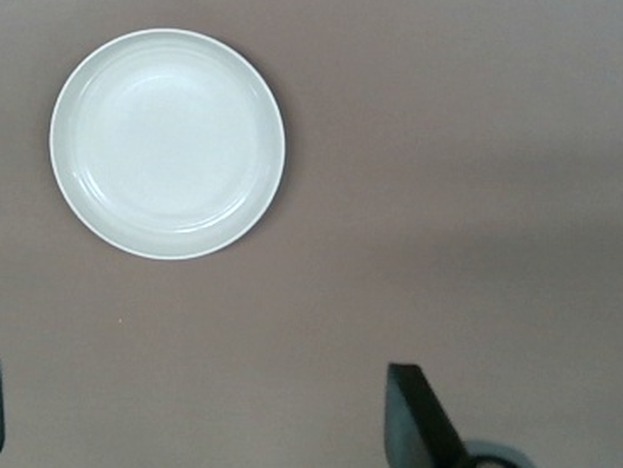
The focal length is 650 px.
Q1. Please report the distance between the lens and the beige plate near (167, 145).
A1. The beige plate near (167, 145) sits about 0.567 m away.

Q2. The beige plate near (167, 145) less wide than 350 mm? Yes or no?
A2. Yes.

